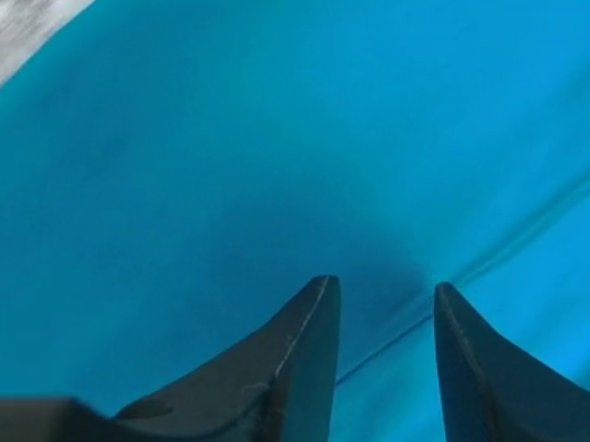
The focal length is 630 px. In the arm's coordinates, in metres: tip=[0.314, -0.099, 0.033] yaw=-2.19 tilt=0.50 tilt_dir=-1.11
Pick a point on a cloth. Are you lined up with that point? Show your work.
Cloth: at (577, 74)
Going straight down, the gripper lands at: (366, 258)
Error right in the picture ≈ 0.054 m
Error up in the picture ≈ 0.046 m
Picture right, in the arm's axes = (cos(yaw), sin(yaw)) = (cos(-2.19), sin(-2.19)) = (-0.580, -0.814)
Picture up, in the arm's axes = (-sin(yaw), cos(yaw)) = (0.814, -0.580)
Move = error right * picture right + error up * picture up = 0.054 * (-0.580, -0.814) + 0.046 * (0.814, -0.580) = (0.006, -0.071) m
New position = tip + move = (0.314, -0.099) + (0.006, -0.071) = (0.320, -0.170) m
Distance to move = sqrt(0.006^2 + (-0.071)^2) = 0.071 m
Lined up (within 0.02 m)? 0.071 >= 0.02, so no
